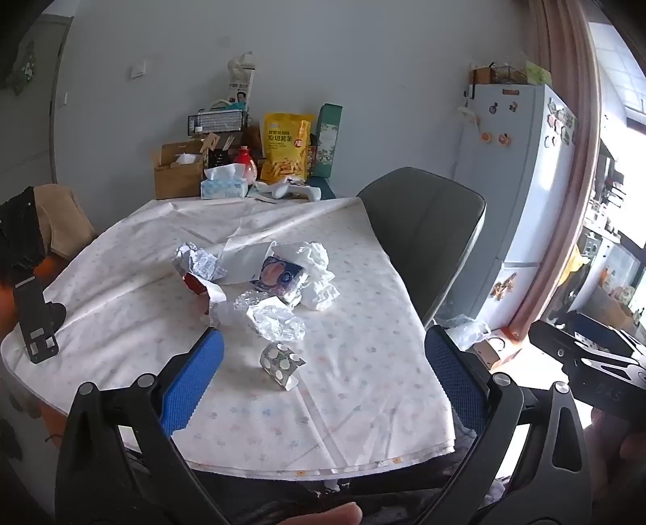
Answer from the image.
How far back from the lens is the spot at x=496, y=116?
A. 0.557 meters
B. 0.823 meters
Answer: B
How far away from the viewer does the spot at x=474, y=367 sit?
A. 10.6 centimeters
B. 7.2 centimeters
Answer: B
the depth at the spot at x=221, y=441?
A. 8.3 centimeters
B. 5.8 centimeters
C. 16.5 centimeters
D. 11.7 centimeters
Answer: C
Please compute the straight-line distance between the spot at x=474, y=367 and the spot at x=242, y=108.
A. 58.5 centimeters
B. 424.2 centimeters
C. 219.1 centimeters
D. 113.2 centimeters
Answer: D
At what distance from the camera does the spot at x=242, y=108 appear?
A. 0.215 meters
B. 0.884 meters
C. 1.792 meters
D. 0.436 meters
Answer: B
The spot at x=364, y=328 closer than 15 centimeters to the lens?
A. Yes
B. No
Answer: B
